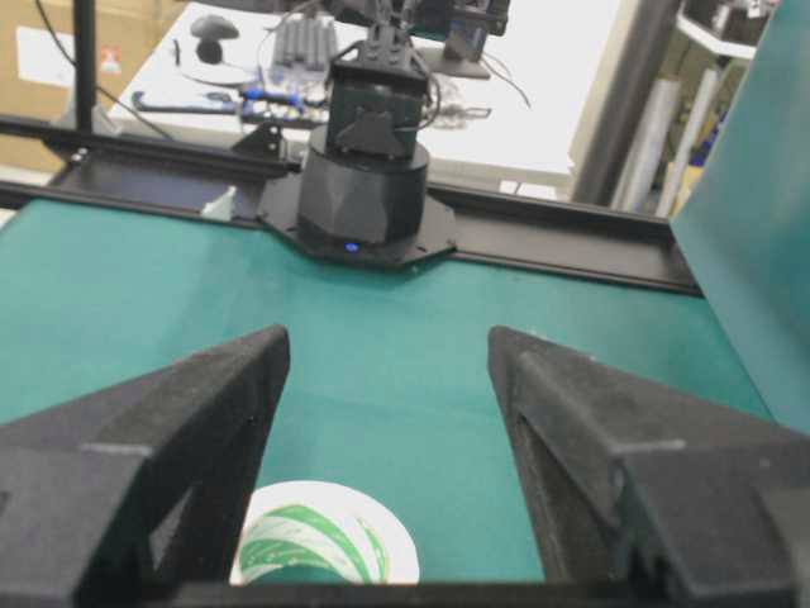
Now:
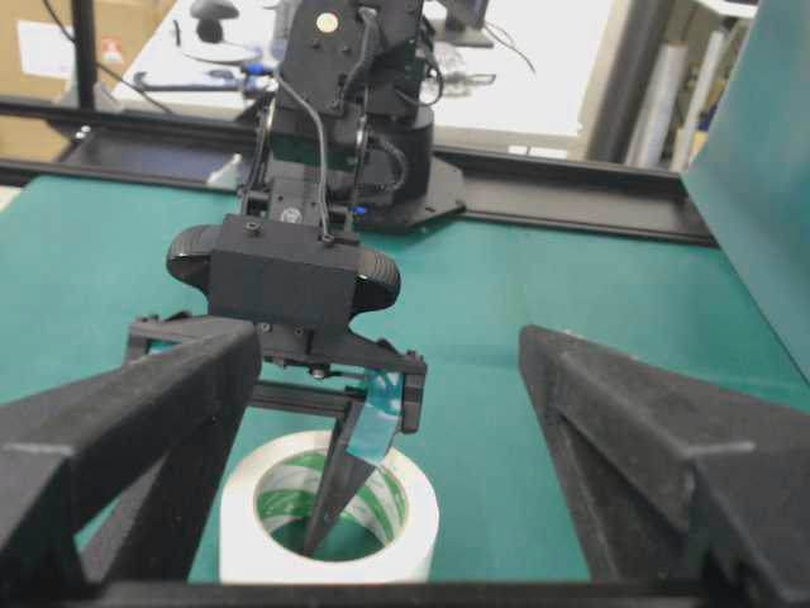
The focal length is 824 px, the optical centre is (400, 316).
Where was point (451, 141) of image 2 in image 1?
[443, 176]
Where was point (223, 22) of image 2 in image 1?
[223, 42]
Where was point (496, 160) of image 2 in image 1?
[487, 199]
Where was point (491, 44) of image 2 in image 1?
[488, 76]
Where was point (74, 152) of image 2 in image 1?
[70, 175]
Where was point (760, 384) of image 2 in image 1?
hidden
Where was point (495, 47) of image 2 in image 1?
[491, 79]
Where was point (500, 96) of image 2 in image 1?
[495, 131]
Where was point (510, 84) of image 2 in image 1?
[505, 117]
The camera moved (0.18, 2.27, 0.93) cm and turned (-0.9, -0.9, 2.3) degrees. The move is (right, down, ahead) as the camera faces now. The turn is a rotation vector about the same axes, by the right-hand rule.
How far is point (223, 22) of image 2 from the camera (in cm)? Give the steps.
Same point in image 1: (223, 42)
Lens distortion: small
Corrected for the turn = (223, 42) rotated by (0.9, 0.9, -2.3) degrees = (224, 36)
Parallax in y = 36 - 22 = 14 px
Pixels from centre = 36 - 316 = -280 px
Depth = (focal length * move down - pixels from centre * move ahead) / parallax = (824 * 2.27 - (-280) * 0.93) / 14 = (1870.48 - (-260.4)) / 14 = 2130.88 / 14 = 152.2 cm
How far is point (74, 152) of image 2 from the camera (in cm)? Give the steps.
Same point in image 1: (70, 175)
Lens distortion: small
Corrected for the turn = (70, 175) rotated by (0.9, 0.9, -2.3) degrees = (78, 176)
Parallax in y = 176 - 152 = 24 px
Pixels from centre = 176 - 316 = -140 px
Depth = (focal length * move down - pixels from centre * move ahead) / parallax = (824 * 2.27 - (-140) * 0.93) / 24 = (1870.48 - (-130.2)) / 24 = 2000.68 / 24 = 83.4 cm
